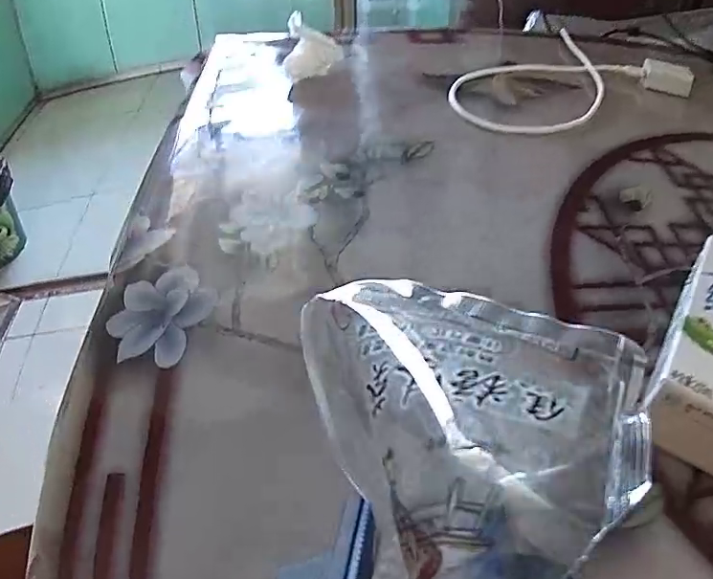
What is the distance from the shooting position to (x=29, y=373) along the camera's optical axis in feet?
4.135

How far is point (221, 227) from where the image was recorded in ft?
1.110

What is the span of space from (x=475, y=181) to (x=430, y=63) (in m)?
0.190

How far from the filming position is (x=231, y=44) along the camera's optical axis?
0.560 meters

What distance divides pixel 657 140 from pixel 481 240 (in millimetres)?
200

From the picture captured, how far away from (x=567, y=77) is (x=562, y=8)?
0.587m

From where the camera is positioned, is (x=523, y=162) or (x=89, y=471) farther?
(x=523, y=162)

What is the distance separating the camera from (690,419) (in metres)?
0.195

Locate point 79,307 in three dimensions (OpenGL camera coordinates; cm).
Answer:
(-71.3, -2.8, -140.2)

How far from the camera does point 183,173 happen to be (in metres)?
0.385

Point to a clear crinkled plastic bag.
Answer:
[470,398]

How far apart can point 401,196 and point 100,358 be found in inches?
7.55

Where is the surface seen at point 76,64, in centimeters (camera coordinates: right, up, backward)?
(-130.1, 105.8, -236.3)

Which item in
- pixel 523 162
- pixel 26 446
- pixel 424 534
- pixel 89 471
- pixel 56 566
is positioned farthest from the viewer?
pixel 26 446

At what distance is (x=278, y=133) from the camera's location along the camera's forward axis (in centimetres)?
41.3

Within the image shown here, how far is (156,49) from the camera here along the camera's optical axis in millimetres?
2376

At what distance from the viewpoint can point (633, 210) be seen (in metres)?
0.335

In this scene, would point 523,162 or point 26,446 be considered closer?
point 523,162
